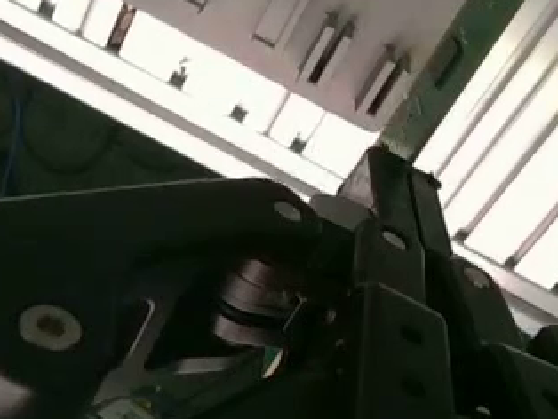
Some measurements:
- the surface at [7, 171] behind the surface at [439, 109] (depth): 49 inches
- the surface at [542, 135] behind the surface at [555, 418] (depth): 12 inches
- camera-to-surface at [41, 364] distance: 3 inches
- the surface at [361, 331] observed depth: 4 inches
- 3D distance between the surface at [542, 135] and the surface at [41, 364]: 15 inches
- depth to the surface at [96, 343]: 3 inches
